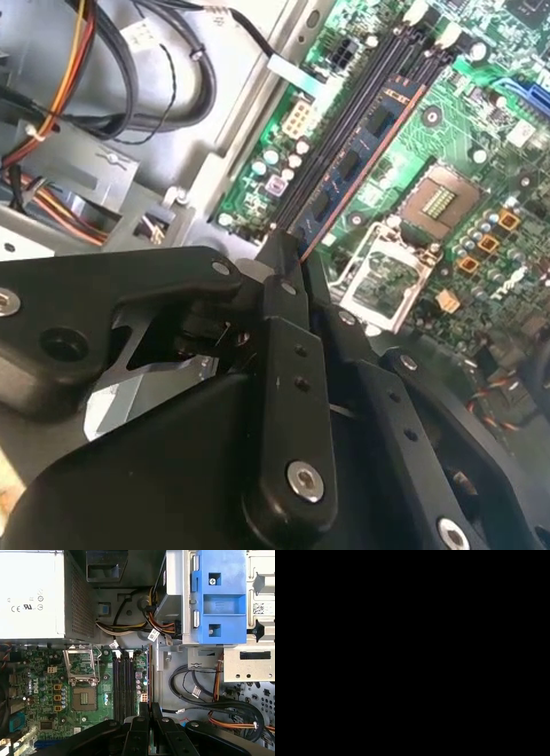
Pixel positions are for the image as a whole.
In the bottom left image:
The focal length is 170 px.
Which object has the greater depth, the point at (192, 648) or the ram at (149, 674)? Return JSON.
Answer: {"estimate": "ram at (149, 674)"}
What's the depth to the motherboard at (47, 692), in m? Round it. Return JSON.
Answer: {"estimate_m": 0.29}
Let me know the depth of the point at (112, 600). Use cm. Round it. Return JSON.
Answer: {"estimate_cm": 30}
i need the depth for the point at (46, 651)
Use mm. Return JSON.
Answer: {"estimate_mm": 290}
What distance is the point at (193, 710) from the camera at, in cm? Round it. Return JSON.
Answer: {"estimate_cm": 31}
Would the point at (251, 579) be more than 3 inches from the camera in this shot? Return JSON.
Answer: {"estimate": true}
